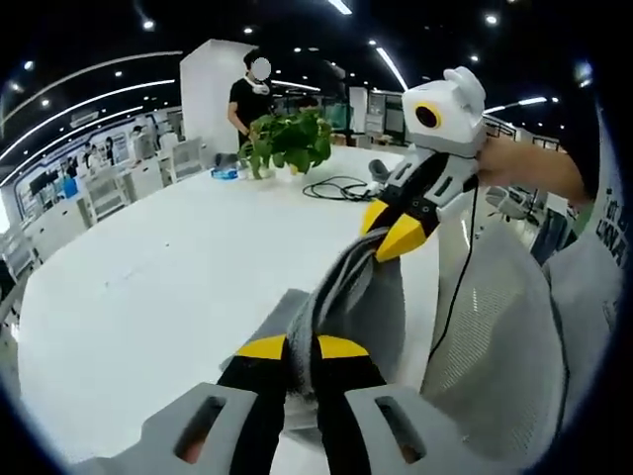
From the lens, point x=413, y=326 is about 27.7 cm away.
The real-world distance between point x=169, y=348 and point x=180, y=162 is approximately 276.6 cm.
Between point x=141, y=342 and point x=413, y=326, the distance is 43.3 cm.
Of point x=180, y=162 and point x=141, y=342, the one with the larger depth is point x=180, y=162.
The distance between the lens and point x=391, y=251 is 16.6 cm.
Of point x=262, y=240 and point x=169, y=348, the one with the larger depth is point x=262, y=240.
